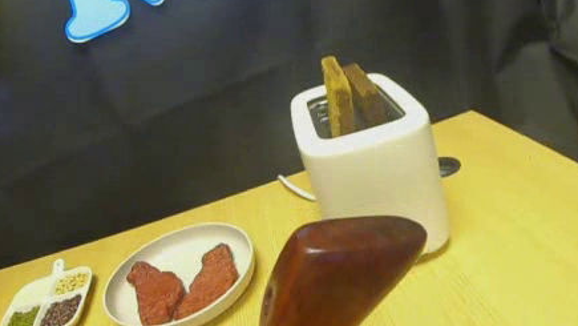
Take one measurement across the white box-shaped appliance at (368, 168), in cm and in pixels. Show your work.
Real span ≈ 11.0 cm
Opposite edges: (309, 181), (435, 155)
Apparent span = √((435 - 309)² + (181 - 155)²) = 129 px
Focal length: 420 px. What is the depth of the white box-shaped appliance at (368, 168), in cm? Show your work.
Distance = focal length · real span / apparent span = 420 · 11.0 / 129 = 35.8 cm
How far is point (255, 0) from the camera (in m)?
0.673
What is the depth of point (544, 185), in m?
0.439
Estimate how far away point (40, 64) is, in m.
0.623
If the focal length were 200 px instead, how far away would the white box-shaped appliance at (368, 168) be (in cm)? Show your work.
Distance = focal length · real span / apparent span = 200 · 11.0 / 129 = 17.1 cm
